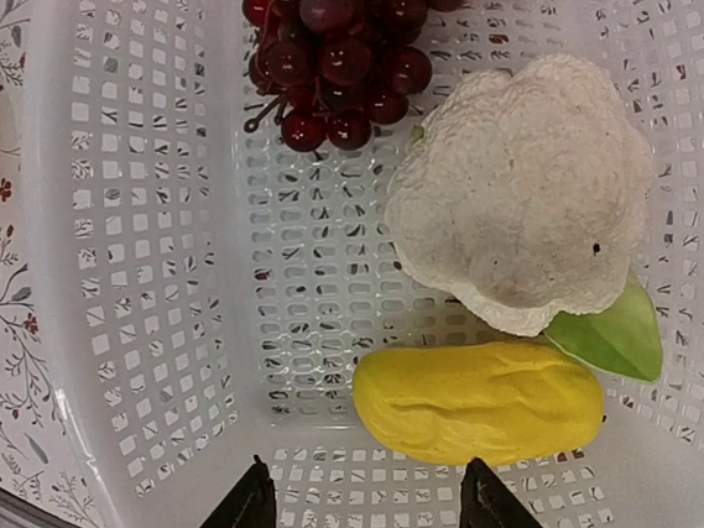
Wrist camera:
1. Need depth of point (x=452, y=246) from the camera.
a) 7.1 cm
b) 33.1 cm
c) 3.3 cm
d) 15.3 cm
d)
2. Identify the one closer to the camera: point (x=154, y=315) or point (x=306, y=230).
a) point (x=154, y=315)
b) point (x=306, y=230)
a)
3. Which is nearer to the camera, would you say: point (x=115, y=388) or point (x=158, y=386)?
a) point (x=115, y=388)
b) point (x=158, y=386)
a)
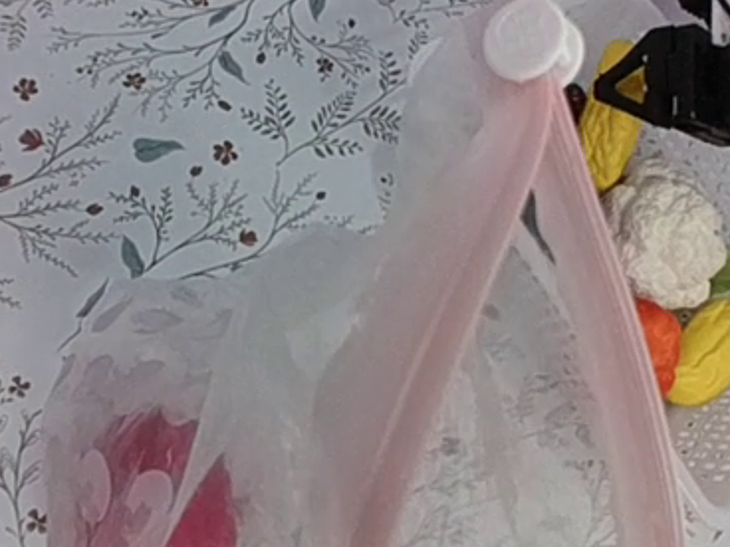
4. Need depth of point (x=617, y=230) from the camera.
a) 13.5 cm
b) 20.3 cm
c) 46.3 cm
d) 30.7 cm
c)
5. Identify the one closer to the camera: point (x=369, y=28) or point (x=112, y=345).
a) point (x=112, y=345)
b) point (x=369, y=28)
a)
